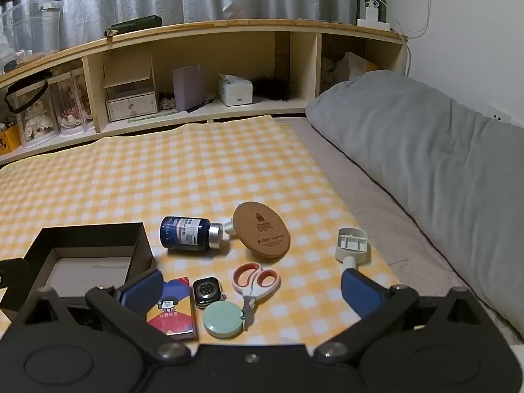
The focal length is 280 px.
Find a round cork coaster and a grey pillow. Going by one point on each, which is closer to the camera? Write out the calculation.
Round cork coaster: pixel (262, 231), depth ≈ 41.1 cm
Grey pillow: pixel (434, 153), depth ≈ 45.2 cm
Comparison: 41.1 < 45.2
Answer: round cork coaster
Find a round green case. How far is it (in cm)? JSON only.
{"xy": [221, 319], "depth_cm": 30.7}
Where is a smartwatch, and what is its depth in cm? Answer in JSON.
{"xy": [207, 291], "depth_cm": 34.7}
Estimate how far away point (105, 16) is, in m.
0.765
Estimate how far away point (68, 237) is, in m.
0.376
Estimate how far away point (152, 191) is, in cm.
54.6
